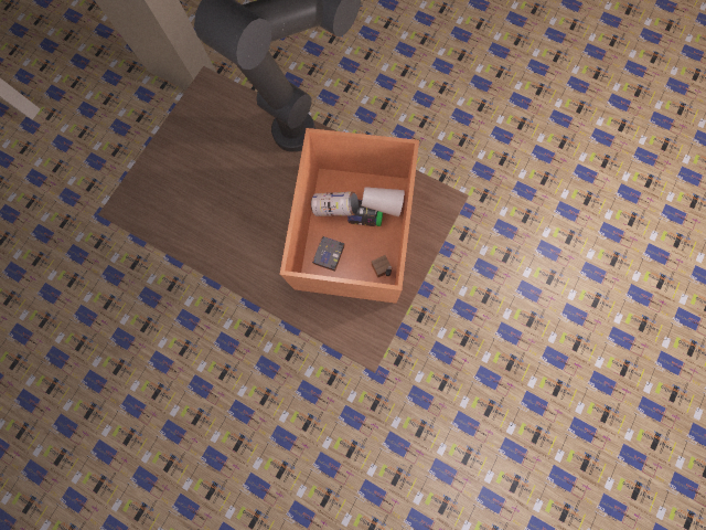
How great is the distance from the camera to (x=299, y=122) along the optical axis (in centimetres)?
124.5

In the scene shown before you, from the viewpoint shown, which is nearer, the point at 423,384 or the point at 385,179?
the point at 385,179

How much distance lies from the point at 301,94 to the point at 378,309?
63.5 centimetres

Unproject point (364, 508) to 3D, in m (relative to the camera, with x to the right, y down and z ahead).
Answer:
(0.048, 1.004, 1.779)

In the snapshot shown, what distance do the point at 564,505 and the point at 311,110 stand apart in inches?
83.14

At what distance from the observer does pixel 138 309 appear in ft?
6.580

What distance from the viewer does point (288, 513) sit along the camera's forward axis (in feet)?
5.857

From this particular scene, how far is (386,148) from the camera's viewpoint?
1169 mm

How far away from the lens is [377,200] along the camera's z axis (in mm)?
1182

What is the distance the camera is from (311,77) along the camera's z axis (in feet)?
7.381

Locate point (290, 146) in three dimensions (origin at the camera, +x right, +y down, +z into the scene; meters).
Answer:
(-0.194, -0.368, 1.339)

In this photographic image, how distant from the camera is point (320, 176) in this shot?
1.347 metres

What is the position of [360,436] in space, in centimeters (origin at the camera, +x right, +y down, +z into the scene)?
(3.1, 73.3, 184.2)

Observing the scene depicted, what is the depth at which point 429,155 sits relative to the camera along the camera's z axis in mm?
2125

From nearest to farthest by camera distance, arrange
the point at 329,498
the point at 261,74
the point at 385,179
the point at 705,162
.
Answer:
1. the point at 261,74
2. the point at 385,179
3. the point at 329,498
4. the point at 705,162

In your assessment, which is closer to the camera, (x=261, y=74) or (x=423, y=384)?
(x=261, y=74)

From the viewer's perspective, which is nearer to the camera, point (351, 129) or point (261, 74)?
point (261, 74)

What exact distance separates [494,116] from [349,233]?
1.295 meters

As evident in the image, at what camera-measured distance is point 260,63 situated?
3.171ft

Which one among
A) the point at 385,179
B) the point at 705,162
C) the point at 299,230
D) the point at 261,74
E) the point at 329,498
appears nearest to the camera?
the point at 261,74

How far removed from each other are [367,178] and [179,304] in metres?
1.173

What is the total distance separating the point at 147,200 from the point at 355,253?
0.679m

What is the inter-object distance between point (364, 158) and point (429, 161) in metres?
0.959
